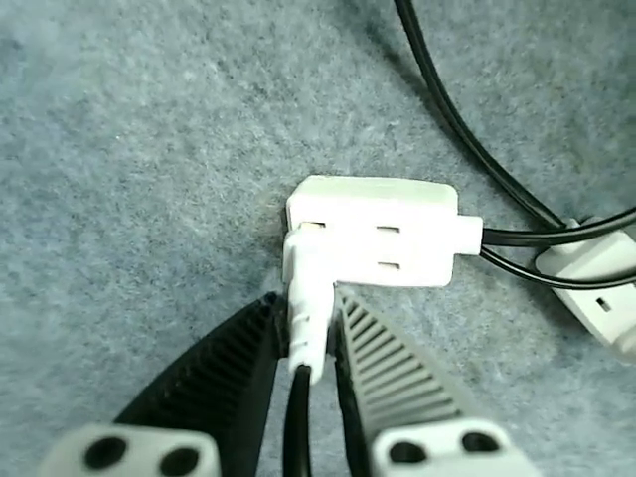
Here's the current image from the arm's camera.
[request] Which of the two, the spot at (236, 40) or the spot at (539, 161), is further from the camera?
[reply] The spot at (539, 161).
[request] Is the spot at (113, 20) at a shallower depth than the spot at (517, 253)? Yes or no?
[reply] yes
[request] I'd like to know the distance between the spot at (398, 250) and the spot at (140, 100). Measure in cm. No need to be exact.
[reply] approx 9cm
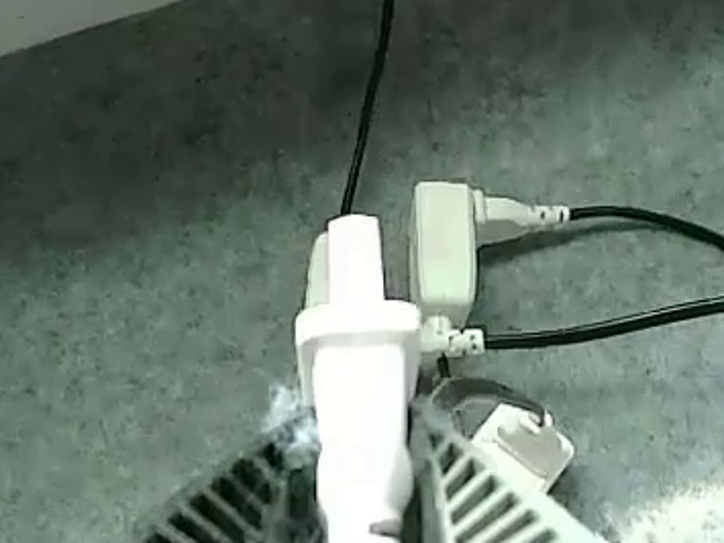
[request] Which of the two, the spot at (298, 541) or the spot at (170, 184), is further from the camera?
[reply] The spot at (170, 184).
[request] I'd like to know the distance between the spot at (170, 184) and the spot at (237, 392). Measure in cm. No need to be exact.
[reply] approx 9cm
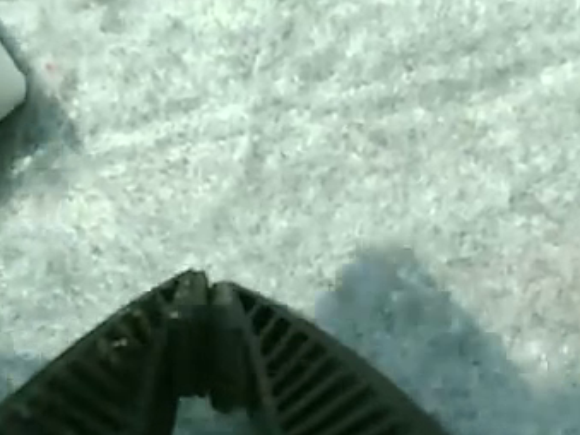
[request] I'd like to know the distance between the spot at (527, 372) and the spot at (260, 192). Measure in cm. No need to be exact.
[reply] approx 5cm
